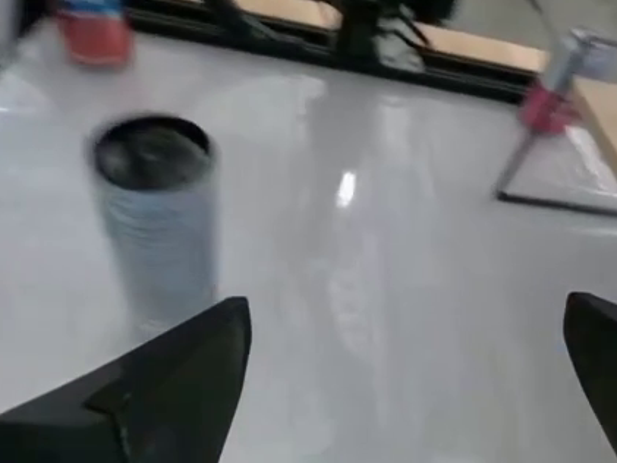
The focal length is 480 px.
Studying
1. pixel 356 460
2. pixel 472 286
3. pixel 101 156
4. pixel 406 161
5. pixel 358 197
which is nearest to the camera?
pixel 101 156

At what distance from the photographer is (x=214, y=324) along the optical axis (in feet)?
0.299

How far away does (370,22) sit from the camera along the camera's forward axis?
0.568m

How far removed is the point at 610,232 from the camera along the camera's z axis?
18.48 inches

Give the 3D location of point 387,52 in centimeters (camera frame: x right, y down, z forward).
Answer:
(10.1, -22.8, 60.2)

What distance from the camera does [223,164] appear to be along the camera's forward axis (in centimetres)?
46.0

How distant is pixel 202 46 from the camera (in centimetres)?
59.2

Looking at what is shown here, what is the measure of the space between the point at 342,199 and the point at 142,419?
390 mm

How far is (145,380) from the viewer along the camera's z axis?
0.071 meters

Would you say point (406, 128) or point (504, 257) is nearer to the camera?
point (504, 257)

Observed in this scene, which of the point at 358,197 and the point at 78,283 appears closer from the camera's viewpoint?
the point at 78,283

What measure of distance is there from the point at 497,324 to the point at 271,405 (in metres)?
0.192

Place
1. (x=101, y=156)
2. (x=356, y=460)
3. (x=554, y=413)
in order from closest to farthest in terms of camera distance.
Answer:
(x=101, y=156)
(x=356, y=460)
(x=554, y=413)

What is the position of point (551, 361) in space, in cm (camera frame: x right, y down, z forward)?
(19.4, 10.4, 35.8)

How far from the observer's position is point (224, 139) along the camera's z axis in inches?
19.06

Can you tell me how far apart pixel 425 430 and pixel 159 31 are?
0.526m

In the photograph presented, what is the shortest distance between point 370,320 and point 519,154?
24.6cm

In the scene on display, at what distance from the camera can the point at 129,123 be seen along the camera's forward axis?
0.235 m

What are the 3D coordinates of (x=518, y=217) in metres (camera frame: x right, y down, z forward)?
(0.214, -0.014, 0.465)

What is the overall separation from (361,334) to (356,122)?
0.877 ft

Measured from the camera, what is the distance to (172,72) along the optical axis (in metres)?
0.546

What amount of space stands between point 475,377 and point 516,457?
6.1cm
